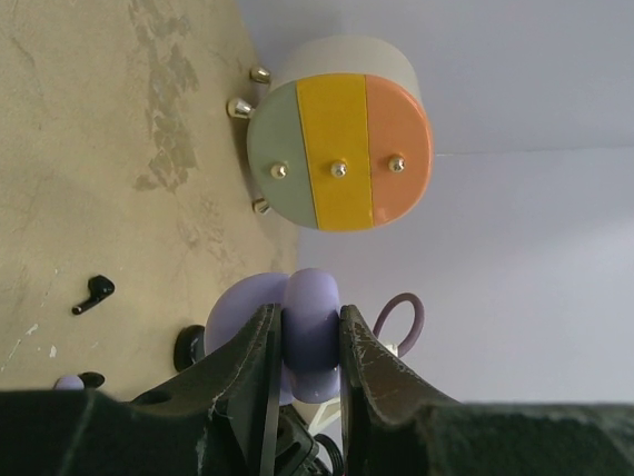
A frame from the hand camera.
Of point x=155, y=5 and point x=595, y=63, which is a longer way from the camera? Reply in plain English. Point x=595, y=63 is further.
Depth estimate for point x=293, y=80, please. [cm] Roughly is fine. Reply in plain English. Somewhere near 50 cm.
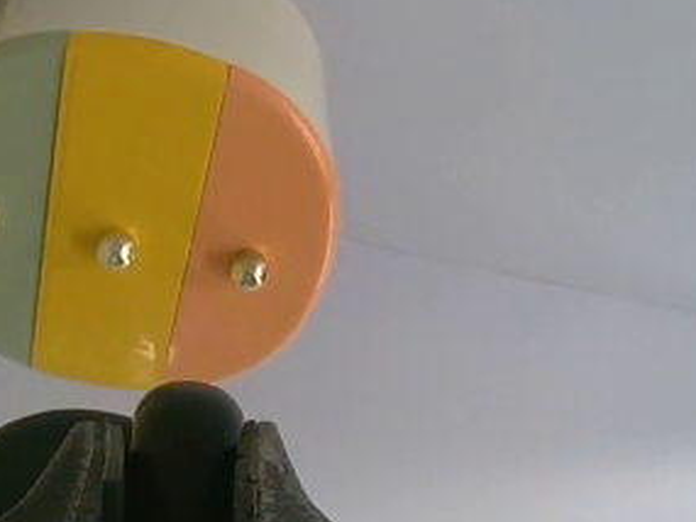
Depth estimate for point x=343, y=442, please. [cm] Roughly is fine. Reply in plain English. Somewhere near 93 cm.
